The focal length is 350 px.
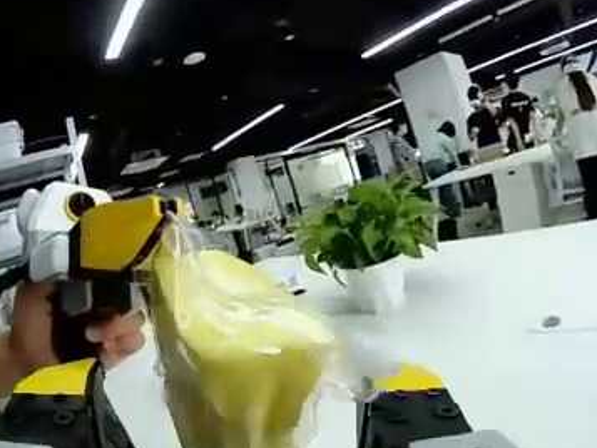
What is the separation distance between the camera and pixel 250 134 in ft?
18.324

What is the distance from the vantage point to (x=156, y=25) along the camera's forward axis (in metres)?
2.529

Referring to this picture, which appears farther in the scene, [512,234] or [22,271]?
[512,234]

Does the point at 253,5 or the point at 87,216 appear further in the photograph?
the point at 253,5

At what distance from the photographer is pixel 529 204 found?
2615 millimetres

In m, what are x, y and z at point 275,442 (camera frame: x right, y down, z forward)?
(-0.004, 0.065, 0.090)

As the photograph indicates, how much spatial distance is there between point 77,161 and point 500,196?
338.1cm

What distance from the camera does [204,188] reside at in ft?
18.607

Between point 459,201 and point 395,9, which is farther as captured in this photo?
point 459,201

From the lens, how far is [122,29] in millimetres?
2199

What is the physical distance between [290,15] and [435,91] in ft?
10.417

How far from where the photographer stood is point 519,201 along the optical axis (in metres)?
2.676

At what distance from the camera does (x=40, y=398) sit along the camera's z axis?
66 mm

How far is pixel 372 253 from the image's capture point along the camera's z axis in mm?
798

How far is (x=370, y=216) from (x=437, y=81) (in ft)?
17.704

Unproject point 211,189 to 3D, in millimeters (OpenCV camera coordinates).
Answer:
(-1423, -566, 5650)

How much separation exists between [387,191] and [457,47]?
19.062ft

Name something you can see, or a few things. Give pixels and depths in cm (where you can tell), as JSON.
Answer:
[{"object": "clear plastic bag", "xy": [236, 375]}, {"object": "white table", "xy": [596, 333]}, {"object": "potted green plant", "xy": [370, 233], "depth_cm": 76.9}]
